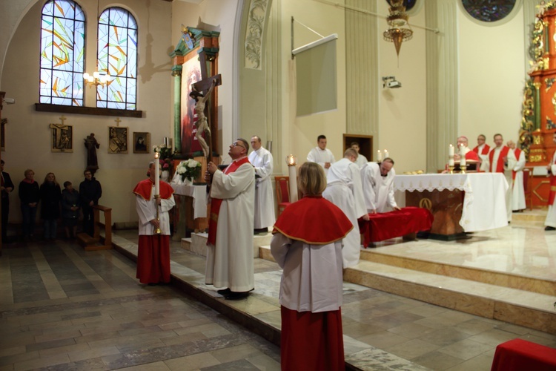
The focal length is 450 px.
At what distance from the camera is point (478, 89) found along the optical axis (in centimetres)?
1271

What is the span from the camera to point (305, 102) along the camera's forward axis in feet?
26.4

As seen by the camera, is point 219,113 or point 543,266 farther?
point 219,113

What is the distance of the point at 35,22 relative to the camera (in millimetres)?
10672

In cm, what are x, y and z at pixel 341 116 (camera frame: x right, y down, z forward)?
(152, -167, 1091)

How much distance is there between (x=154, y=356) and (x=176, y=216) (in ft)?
21.5

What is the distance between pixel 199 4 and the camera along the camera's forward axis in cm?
1032

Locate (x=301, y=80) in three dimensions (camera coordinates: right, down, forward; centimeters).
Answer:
(42, -190, 820)

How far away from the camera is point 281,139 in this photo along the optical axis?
983 cm

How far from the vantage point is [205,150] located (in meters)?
7.04

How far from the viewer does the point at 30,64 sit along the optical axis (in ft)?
34.8

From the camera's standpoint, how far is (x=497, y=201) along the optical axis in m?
7.00

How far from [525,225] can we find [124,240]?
8.12 meters

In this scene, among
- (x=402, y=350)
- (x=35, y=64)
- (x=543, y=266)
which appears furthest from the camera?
(x=35, y=64)

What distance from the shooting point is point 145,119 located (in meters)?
12.0

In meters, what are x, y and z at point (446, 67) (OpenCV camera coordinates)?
(4.68, -3.26, 12.59)

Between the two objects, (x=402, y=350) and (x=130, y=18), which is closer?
(x=402, y=350)

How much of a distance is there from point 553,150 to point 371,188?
6921mm

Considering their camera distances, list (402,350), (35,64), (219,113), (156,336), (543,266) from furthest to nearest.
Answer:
(35,64)
(219,113)
(543,266)
(156,336)
(402,350)

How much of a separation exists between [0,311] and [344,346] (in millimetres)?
3763

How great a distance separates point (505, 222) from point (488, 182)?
2.22 feet

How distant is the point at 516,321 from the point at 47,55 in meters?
11.2

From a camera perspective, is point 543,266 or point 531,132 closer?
point 543,266
